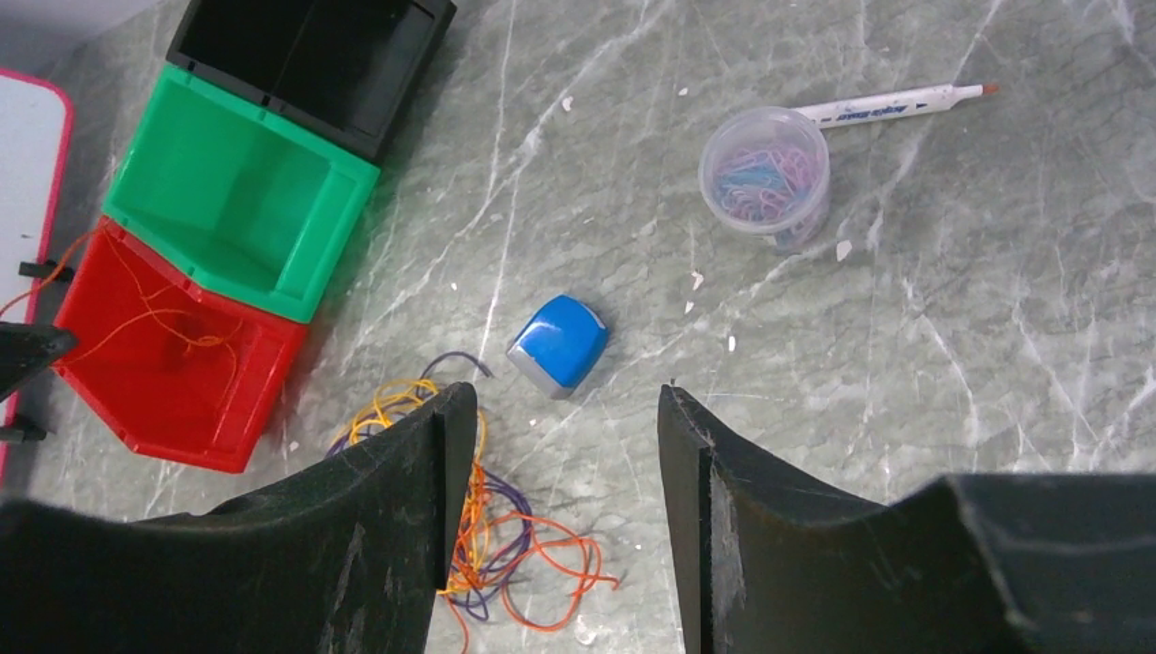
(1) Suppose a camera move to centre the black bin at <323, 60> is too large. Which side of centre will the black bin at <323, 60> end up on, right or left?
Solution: Right.
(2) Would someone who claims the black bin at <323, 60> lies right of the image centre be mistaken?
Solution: Yes.
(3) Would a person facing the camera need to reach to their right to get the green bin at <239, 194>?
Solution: Yes.
